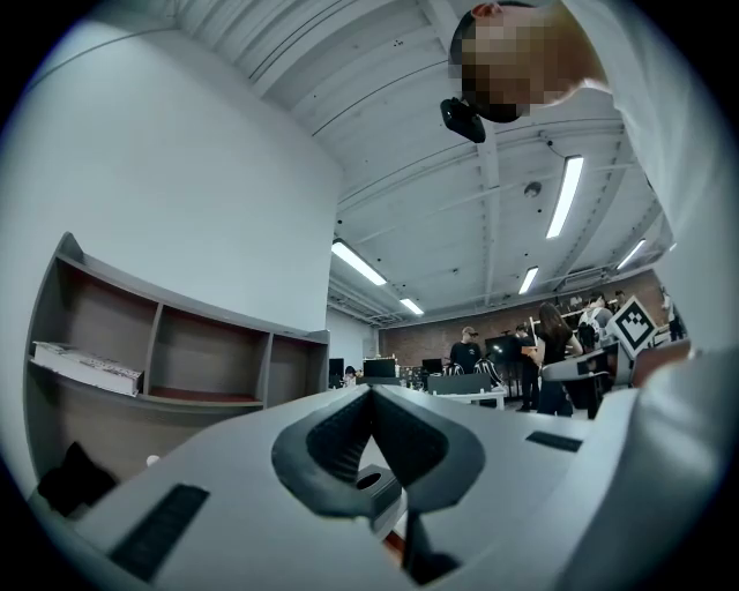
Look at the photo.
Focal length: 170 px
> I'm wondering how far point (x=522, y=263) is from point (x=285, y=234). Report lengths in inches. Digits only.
166.9
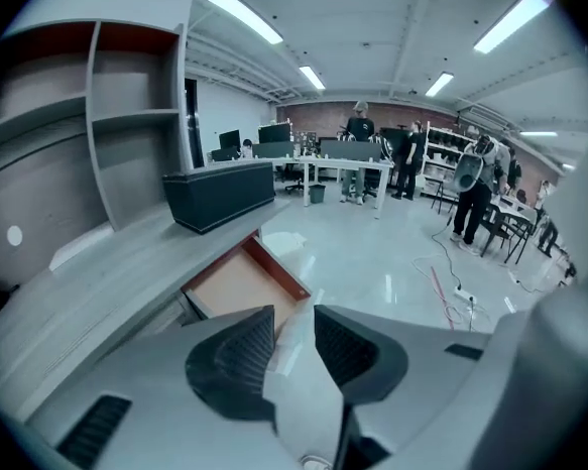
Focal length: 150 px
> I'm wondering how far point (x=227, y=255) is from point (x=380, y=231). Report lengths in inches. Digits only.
77.0
